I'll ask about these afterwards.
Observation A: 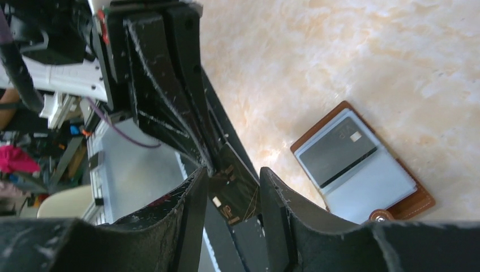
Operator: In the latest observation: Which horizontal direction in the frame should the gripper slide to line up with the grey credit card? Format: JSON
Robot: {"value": "right"}
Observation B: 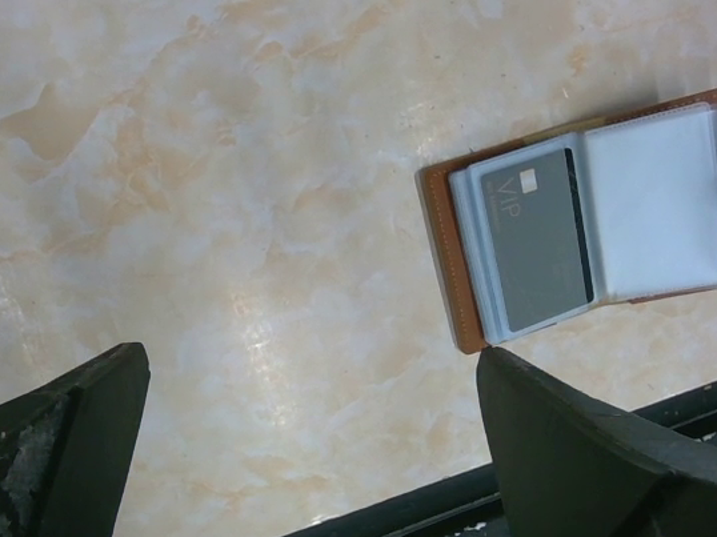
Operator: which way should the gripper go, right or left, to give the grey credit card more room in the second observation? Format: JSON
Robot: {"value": "left"}
